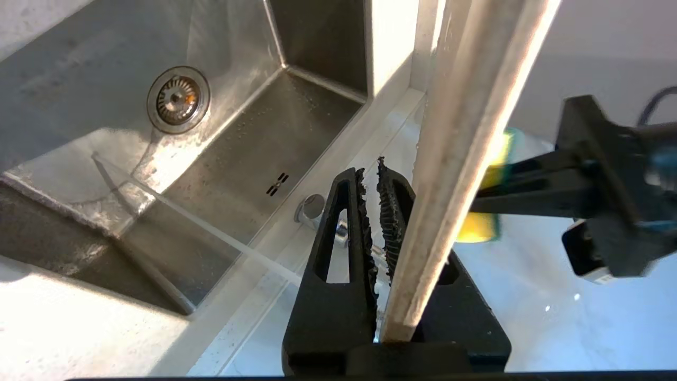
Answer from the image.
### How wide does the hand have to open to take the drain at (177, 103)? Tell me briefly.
Maybe 115 mm.

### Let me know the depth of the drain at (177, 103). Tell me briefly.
I'd say 566 mm.

